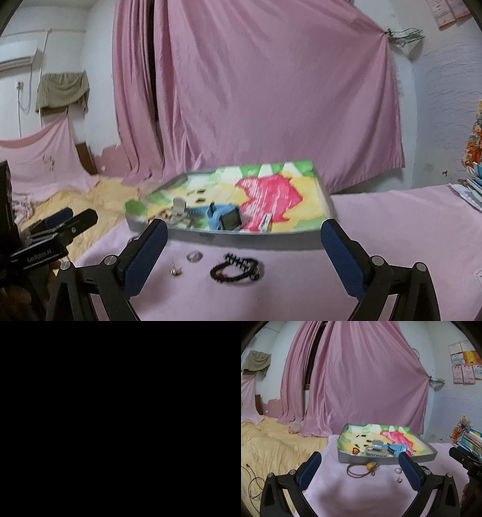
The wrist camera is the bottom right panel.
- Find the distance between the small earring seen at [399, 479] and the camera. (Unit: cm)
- 18.1 centimetres.
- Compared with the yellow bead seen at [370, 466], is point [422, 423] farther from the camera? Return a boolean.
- True
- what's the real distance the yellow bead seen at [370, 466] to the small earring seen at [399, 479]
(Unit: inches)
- 3.2 inches.
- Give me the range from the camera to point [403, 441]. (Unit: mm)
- 384 millimetres.
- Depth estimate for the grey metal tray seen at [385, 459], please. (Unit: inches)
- 8.6 inches.
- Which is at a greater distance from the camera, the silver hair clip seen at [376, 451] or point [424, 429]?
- Point [424, 429].
